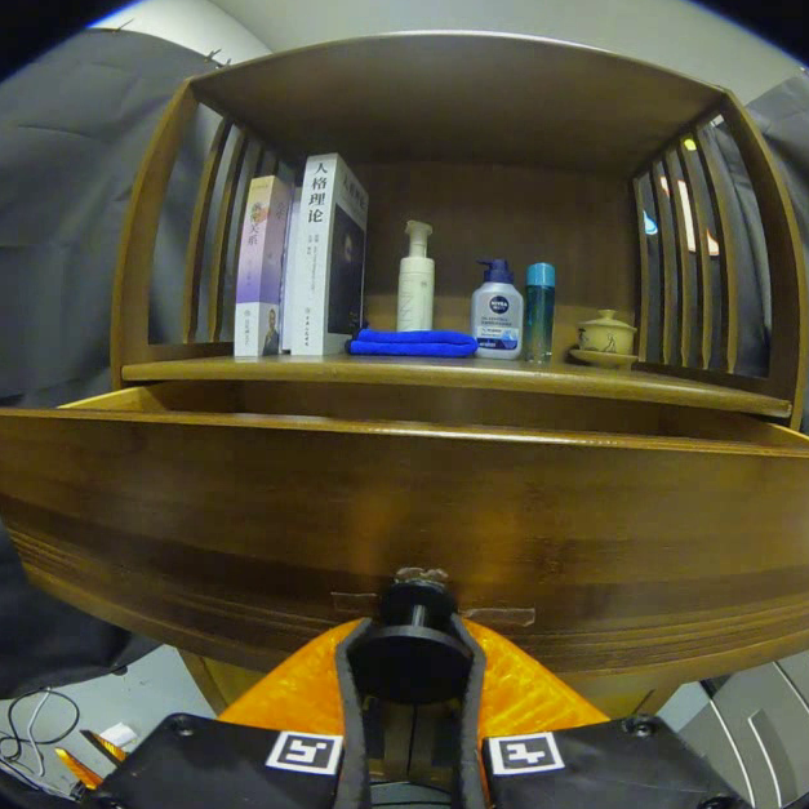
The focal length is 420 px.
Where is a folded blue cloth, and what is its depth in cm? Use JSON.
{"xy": [413, 343], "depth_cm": 41.6}
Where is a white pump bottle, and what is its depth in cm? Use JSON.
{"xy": [418, 283], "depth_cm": 45.1}
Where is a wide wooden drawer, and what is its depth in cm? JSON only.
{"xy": [204, 505], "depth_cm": 14.8}
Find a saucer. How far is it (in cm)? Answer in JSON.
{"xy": [605, 358], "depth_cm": 46.2}
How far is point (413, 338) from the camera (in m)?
0.418
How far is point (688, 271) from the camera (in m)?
0.369
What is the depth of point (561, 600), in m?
0.149
